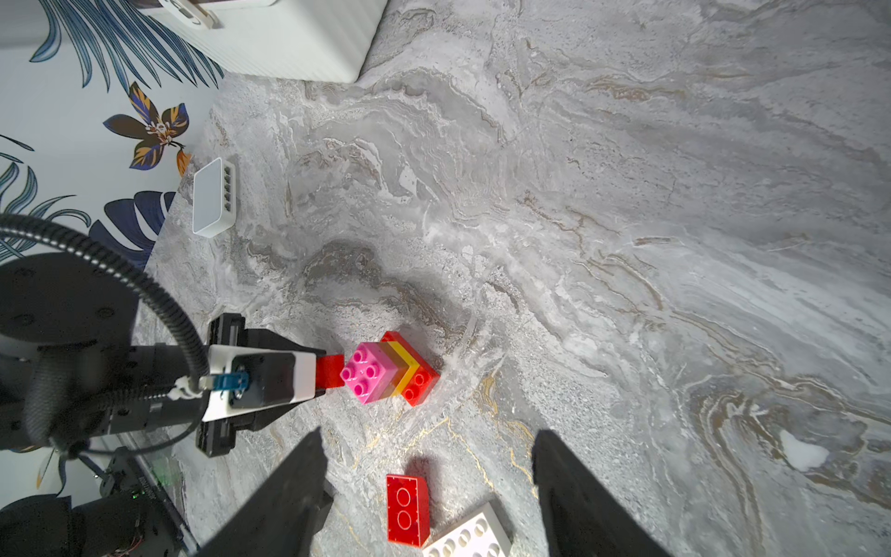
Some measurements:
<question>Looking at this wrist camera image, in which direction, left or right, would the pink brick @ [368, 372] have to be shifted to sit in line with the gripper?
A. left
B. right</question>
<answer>B</answer>
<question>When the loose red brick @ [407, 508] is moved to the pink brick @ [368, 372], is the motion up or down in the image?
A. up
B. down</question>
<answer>A</answer>
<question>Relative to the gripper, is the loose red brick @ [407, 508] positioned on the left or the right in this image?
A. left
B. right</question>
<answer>A</answer>
